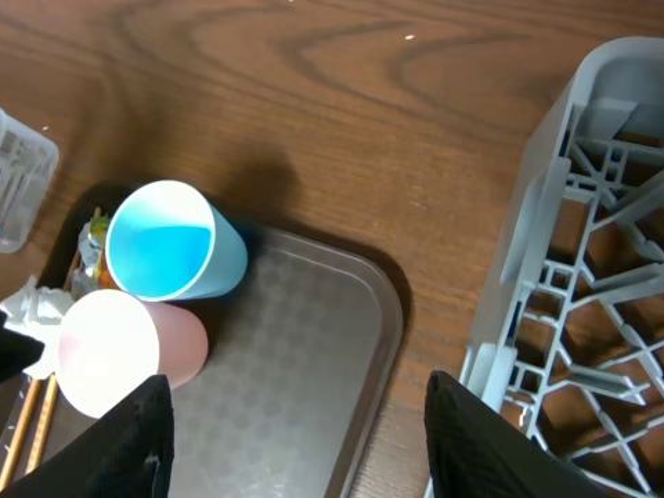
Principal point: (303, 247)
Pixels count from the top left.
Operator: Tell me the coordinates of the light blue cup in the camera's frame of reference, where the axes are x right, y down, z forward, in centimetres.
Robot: (-9.4, 0.1, 33.5)
